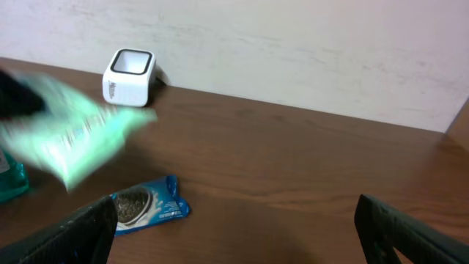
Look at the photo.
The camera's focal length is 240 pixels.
### Along the image's horizontal, which way should someone push the blue packet at (150, 204) to move it toward the green packet at (67, 138), right or left?
left

### If this photo were rotated a full 360 degrees, would the green packet at (67, 138) end up to the left or right of the blue packet at (150, 204)?
left

